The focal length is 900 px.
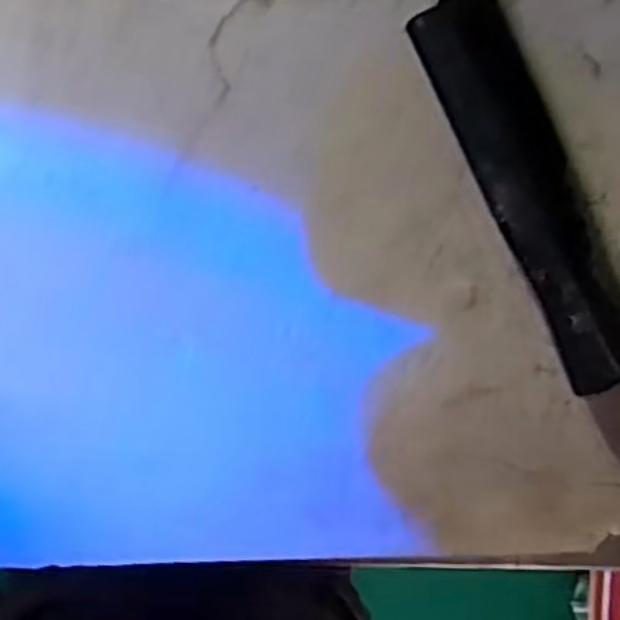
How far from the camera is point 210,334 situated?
0.929ft

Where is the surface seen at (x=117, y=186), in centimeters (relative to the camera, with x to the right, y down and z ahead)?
(-6.0, -3.9, 27.8)

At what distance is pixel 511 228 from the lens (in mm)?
283

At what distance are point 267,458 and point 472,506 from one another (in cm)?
6.9

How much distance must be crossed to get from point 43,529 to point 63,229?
0.095 m

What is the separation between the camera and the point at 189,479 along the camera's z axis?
11.13 inches

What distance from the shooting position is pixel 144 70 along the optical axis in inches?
10.94

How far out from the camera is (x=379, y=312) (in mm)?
289

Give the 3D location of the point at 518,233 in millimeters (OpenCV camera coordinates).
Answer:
(65, -24, 282)

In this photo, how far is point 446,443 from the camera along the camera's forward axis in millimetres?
293

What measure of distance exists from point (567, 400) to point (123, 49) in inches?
7.11

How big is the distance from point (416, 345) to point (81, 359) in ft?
0.351

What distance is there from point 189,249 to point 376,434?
0.277ft

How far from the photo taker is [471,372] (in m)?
0.293

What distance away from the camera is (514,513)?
29.7 centimetres

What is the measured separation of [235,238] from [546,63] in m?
0.115

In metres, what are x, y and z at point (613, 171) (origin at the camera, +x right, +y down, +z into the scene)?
(0.098, -0.045, 0.294)

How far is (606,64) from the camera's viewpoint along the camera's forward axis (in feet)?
0.963
